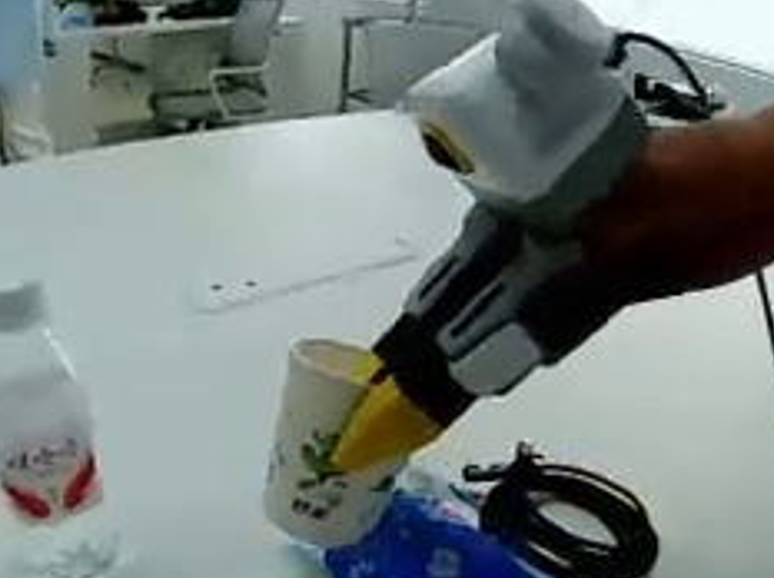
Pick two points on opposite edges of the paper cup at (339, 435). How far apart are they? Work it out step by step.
Real size ≈ 9.1 cm
Edges: (320, 546), (355, 350)
Size in the image = √((355 − 320)² + (546 − 350)²) = 199 px
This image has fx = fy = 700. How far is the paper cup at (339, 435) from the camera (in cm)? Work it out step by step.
Distance = focal length × real size ÷ size in the image = 700 × 9.1 ÷ 199 = 32.0 cm
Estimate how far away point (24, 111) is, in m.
2.302
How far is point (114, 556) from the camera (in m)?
0.344
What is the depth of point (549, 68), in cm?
21.9
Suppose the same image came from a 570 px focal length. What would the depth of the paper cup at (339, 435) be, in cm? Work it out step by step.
Distance = focal length × real size ÷ size in the image = 570 × 9.1 ÷ 199 = 26.1 cm
